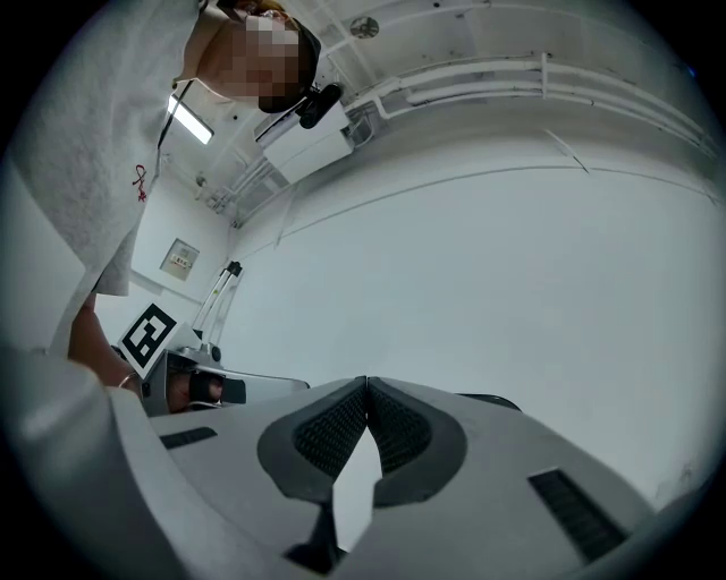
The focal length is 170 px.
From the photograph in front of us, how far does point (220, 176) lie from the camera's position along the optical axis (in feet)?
5.84

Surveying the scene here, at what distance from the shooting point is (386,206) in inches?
40.95

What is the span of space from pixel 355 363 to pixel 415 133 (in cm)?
216.3

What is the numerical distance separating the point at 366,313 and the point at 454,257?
0.46 metres

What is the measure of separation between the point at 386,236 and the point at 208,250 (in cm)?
285.0

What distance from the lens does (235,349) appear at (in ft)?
3.70

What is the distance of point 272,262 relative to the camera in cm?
141.2

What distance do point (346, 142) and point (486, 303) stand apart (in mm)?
1707

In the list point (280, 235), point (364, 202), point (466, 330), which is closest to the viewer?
point (466, 330)

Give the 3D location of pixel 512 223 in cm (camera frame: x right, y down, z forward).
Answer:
(67.5, -30.3, 61.4)

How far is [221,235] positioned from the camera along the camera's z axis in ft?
7.59

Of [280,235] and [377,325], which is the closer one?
[377,325]

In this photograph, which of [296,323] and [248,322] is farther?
[248,322]

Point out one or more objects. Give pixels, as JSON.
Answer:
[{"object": "chair", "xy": [490, 400]}]

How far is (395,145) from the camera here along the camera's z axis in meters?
1.46

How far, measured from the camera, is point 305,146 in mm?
1322

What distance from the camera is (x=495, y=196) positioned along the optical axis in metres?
0.71

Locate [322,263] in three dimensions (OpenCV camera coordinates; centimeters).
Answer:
(-26.8, -16.7, 106.4)
